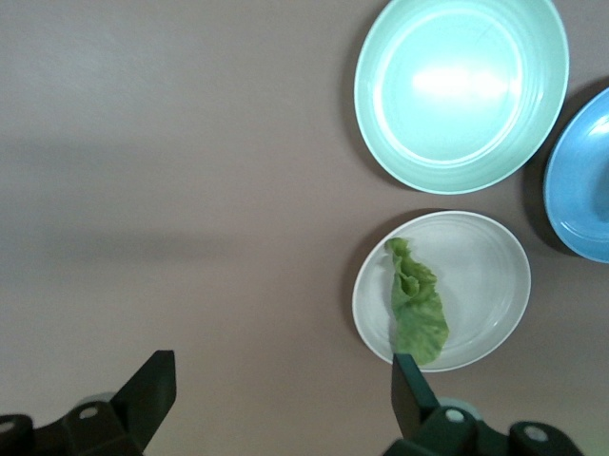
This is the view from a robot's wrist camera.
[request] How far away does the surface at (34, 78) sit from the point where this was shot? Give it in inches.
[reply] 13.6
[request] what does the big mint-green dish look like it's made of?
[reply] glossy plastic or glazed ceramic
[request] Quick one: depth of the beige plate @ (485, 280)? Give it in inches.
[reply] 16.6
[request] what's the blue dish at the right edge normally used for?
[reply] It's normally used for holding or serving food.
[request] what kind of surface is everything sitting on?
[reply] a plain, smooth greyish-beige surface
